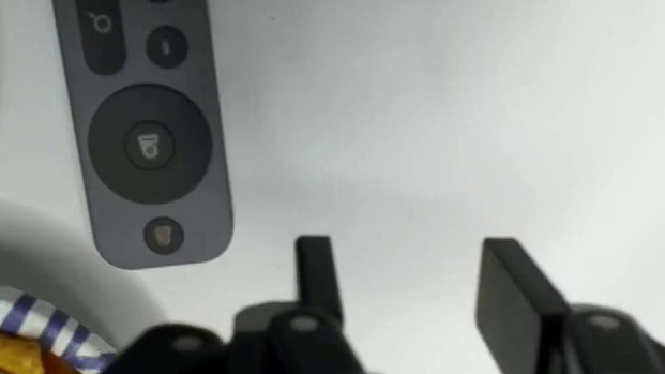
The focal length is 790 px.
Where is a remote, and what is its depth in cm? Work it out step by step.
Location: (131, 47)
Edge pixels: (60, 45), (210, 26)
Apparent span = sqrt((210 - 60)^2 + (45 - 26)^2) = 151 px
Real span ≈ 4.7 cm
Depth = focal length * real span / apparent span = 790 * 4.7 / 151 = 24.6 cm
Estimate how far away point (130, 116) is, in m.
0.249
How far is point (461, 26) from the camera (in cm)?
24.7
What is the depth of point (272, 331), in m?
0.124
